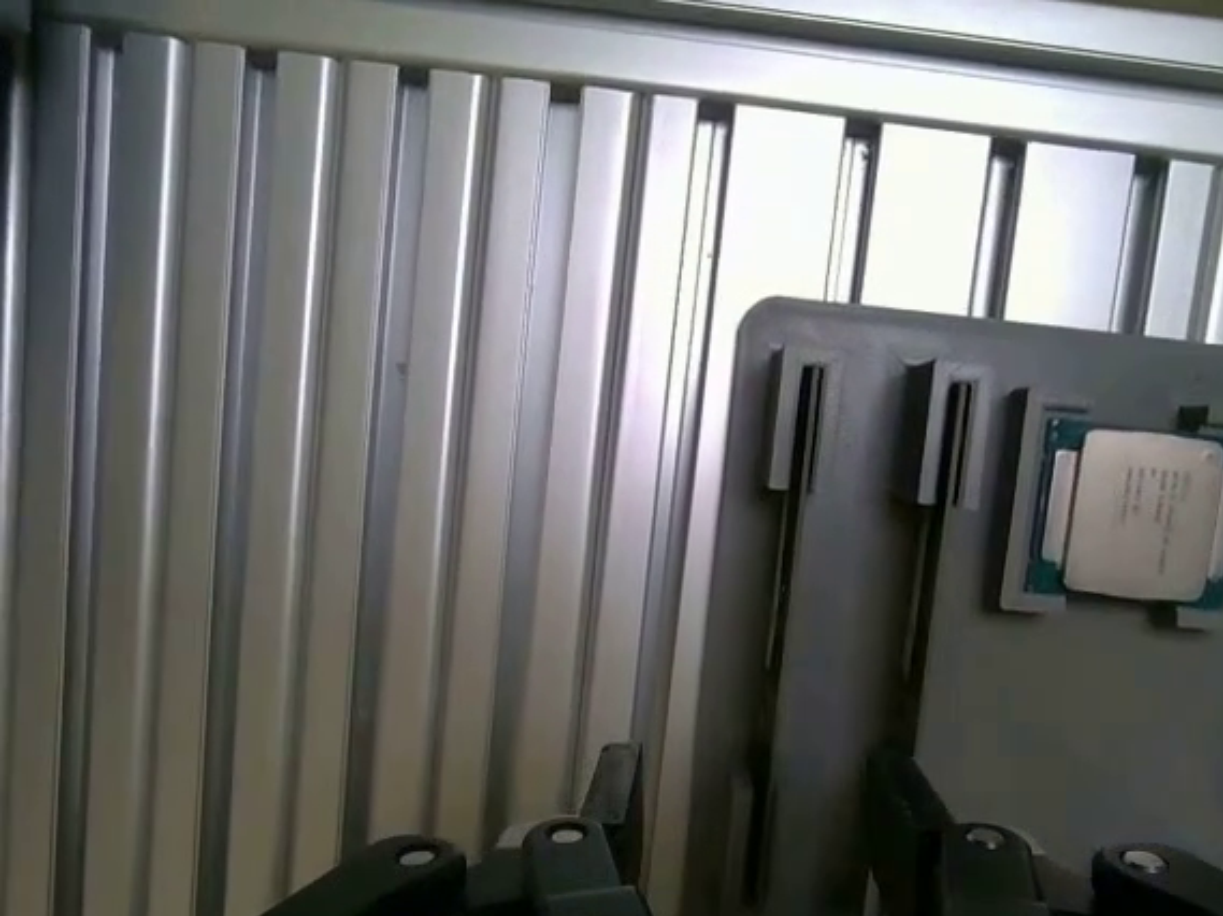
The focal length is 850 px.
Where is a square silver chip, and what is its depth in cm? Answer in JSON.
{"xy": [1148, 489], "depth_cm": 21.3}
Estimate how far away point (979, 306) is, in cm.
23.0
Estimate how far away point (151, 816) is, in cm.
23.6
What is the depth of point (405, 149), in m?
0.225
